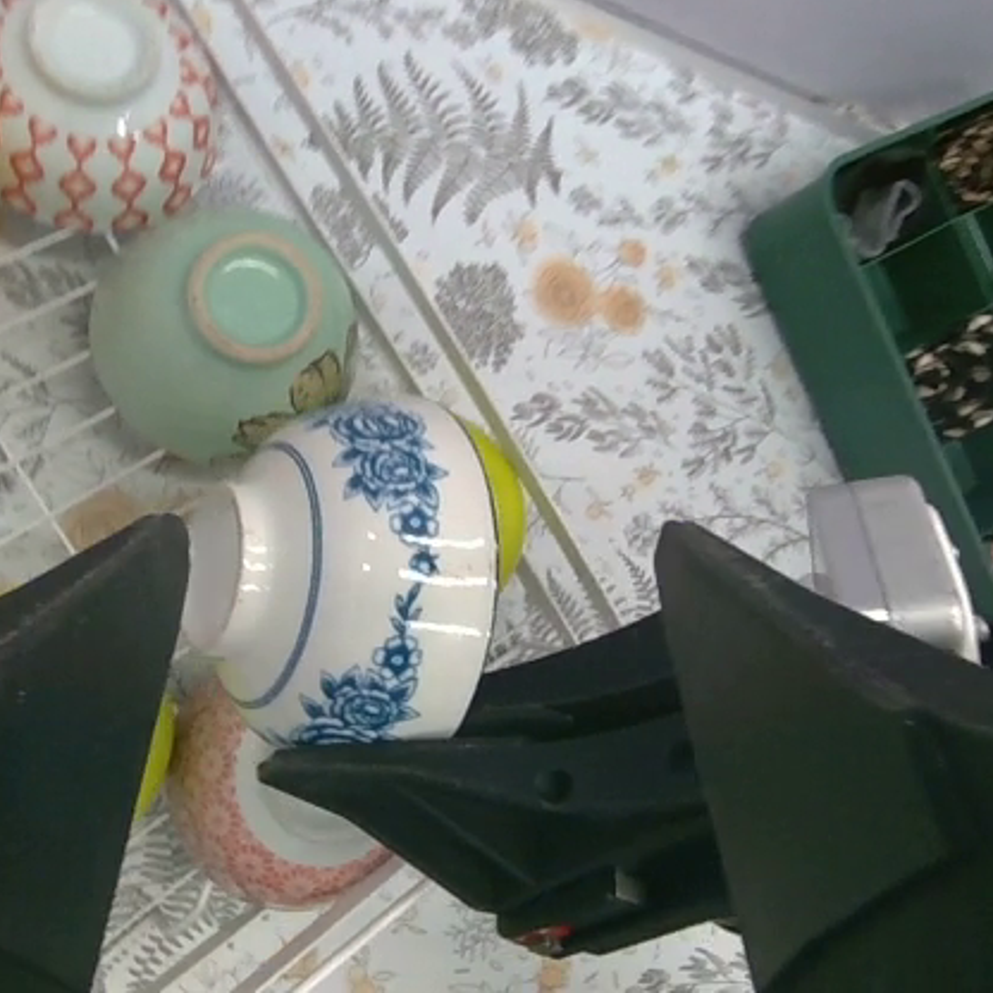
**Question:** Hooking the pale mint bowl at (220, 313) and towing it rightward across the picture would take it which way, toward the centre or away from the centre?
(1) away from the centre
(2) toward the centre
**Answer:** 2

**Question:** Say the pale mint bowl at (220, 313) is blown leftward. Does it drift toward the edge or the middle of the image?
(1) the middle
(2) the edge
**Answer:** 2

